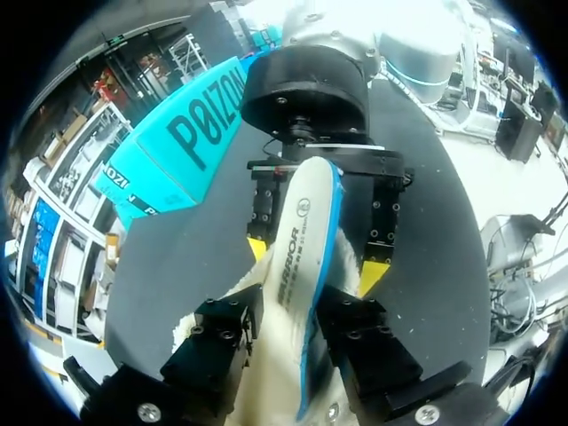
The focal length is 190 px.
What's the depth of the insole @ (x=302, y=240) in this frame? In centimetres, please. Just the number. 10.1
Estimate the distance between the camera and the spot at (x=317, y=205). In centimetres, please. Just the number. 9.9
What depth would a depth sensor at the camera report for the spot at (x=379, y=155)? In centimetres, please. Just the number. 11.0
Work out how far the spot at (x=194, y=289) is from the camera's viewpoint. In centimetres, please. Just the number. 20.3
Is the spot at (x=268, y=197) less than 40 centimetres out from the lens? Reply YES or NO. YES
